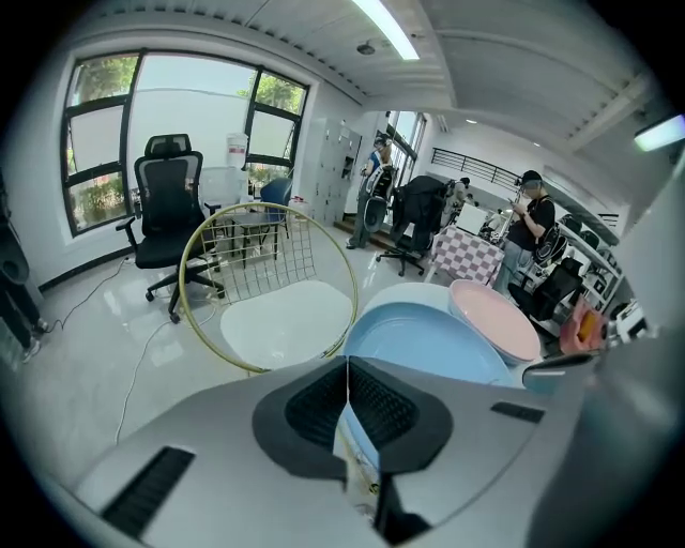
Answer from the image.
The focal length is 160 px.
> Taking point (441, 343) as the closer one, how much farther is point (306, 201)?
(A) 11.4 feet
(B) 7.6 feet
B
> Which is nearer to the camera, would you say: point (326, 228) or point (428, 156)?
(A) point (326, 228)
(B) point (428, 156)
A
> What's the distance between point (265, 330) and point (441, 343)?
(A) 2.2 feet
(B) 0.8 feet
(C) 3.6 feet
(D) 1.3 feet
D
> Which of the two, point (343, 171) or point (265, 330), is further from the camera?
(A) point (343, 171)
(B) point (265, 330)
A
